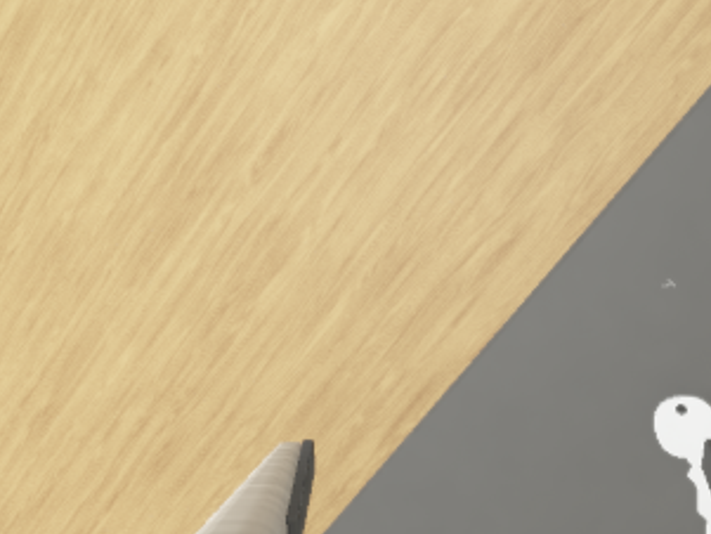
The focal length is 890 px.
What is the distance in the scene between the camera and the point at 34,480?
5.349 feet

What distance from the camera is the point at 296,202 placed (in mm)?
1312

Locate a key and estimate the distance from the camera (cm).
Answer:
(688, 445), 29.1 cm

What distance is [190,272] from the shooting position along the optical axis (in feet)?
4.645

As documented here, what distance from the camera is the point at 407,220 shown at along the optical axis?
48.77 inches
